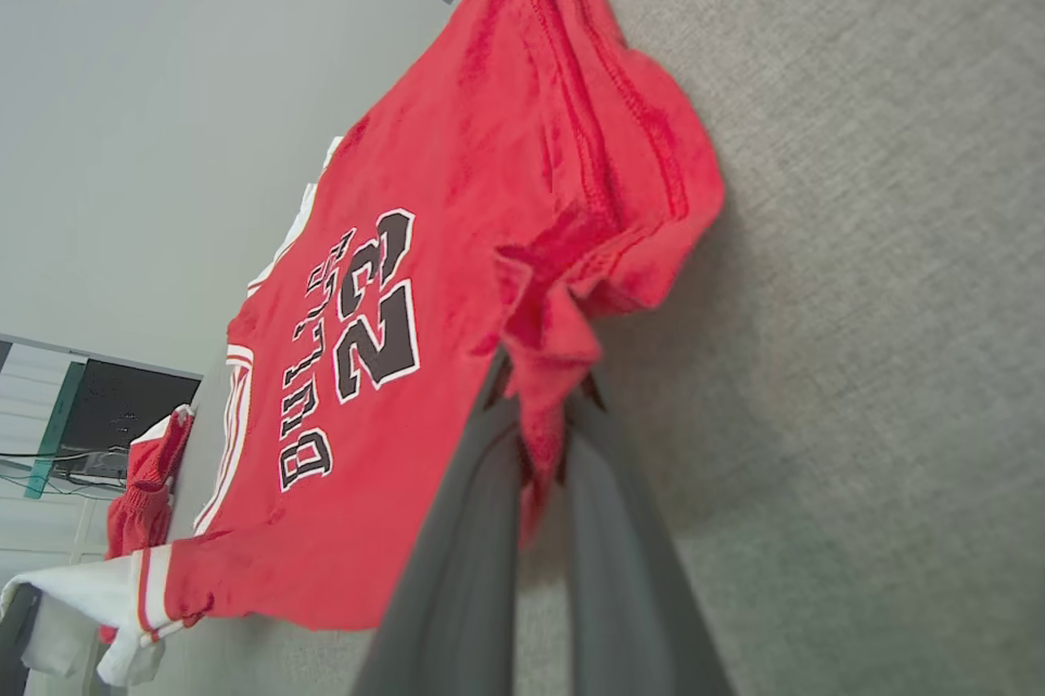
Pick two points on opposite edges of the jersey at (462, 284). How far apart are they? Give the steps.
Actual span ≈ 27.6 cm
Edge pixels: (268, 615), (616, 25)
Span in the image = √((616 - 268)² + (615 - 25)²) = 685 px
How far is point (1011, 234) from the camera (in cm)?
9.6
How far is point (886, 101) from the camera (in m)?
0.118
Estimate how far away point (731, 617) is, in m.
0.116
